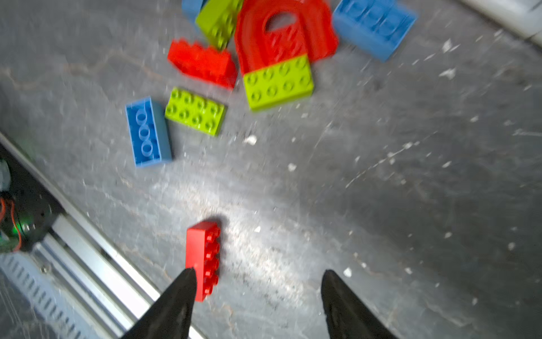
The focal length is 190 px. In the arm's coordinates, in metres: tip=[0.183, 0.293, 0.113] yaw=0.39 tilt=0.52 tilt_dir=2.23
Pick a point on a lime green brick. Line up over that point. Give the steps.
Lime green brick: pixel (190, 110)
Going straight down, the gripper lands at: (273, 223)
Error right in the picture ≈ -0.089 m
Error up in the picture ≈ 0.114 m
Picture right, in the arm's axes = (cos(yaw), sin(yaw)) = (cos(0.39), sin(0.39)) = (0.925, 0.380)
Picture up, in the arm's axes = (-sin(yaw), cos(yaw)) = (-0.380, 0.925)
Move = error right × picture right + error up × picture up = -0.089 × (0.925, 0.380) + 0.114 × (-0.380, 0.925) = (-0.126, 0.072) m
Goal = tip + move = (0.183, 0.293) + (-0.126, 0.072) = (0.057, 0.365) m
Length of the move = √((-0.126)² + 0.072²) = 0.145 m
Lined up to begin with (within 0.02 m)? 0.145 ≥ 0.02, so no
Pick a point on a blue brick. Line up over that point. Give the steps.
Blue brick: pixel (147, 127)
Going straight down, the gripper lands at: (273, 223)
Error right in the picture ≈ -0.131 m
Error up in the picture ≈ 0.095 m
Picture right, in the arm's axes = (cos(yaw), sin(yaw)) = (cos(0.39), sin(0.39)) = (0.925, 0.380)
Picture up, in the arm's axes = (-sin(yaw), cos(yaw)) = (-0.380, 0.925)
Move = error right × picture right + error up × picture up = -0.131 × (0.925, 0.380) + 0.095 × (-0.380, 0.925) = (-0.157, 0.038) m
Goal = tip + move = (0.183, 0.293) + (-0.157, 0.038) = (0.026, 0.331) m
Length of the move = √((-0.157)² + 0.038²) = 0.162 m
Lined up to begin with (within 0.02 m)? 0.162 ≥ 0.02, so no
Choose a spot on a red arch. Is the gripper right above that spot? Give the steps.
Red arch: pixel (311, 12)
Going straight down, the gripper lands at: (273, 223)
Error right in the picture ≈ 0.039 m
Error up in the picture ≈ 0.198 m
Picture right, in the arm's axes = (cos(yaw), sin(yaw)) = (cos(0.39), sin(0.39)) = (0.925, 0.380)
Picture up, in the arm's axes = (-sin(yaw), cos(yaw)) = (-0.380, 0.925)
Move = error right × picture right + error up × picture up = 0.039 × (0.925, 0.380) + 0.198 × (-0.380, 0.925) = (-0.039, 0.198) m
Goal = tip + move = (0.183, 0.293) + (-0.039, 0.198) = (0.144, 0.491) m
Length of the move = √((-0.039)² + 0.198²) = 0.202 m
Lined up (within 0.02 m)? 0.202 ≥ 0.02, so no
